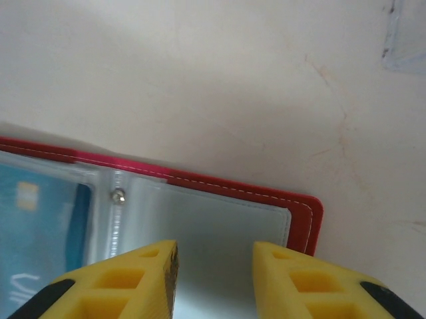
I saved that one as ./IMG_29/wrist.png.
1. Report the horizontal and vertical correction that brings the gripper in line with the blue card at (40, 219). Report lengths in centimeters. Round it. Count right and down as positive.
-7, 0
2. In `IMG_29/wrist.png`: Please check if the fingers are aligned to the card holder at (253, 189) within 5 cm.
Yes
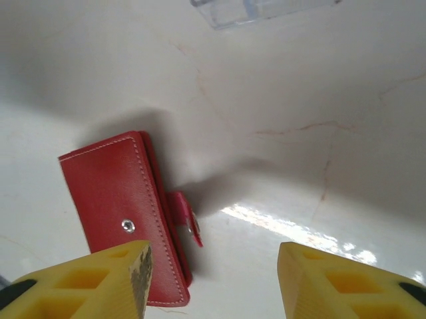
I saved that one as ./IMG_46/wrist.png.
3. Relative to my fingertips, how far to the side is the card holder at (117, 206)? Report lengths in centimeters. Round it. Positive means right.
-6
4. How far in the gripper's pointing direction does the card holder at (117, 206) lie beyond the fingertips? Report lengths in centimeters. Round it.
6
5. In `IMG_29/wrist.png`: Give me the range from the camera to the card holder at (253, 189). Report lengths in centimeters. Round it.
10
